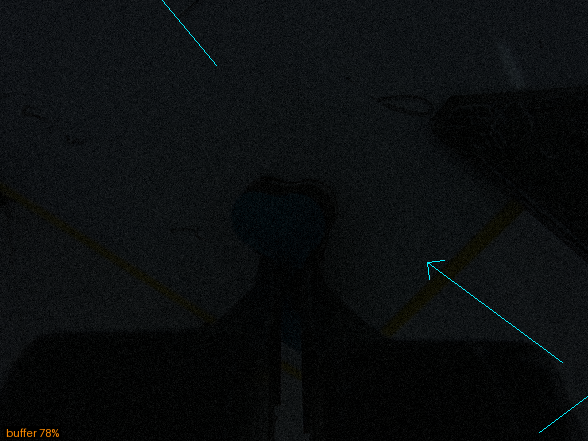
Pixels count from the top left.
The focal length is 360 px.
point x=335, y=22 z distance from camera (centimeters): 12.3
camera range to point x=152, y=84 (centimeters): 16.0
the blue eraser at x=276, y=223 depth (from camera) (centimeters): 13.3
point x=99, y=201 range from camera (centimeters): 17.5
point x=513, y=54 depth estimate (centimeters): 11.1
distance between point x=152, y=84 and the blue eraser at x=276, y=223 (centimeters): 8.9
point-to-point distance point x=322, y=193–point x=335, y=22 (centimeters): 6.0
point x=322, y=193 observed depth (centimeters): 13.6
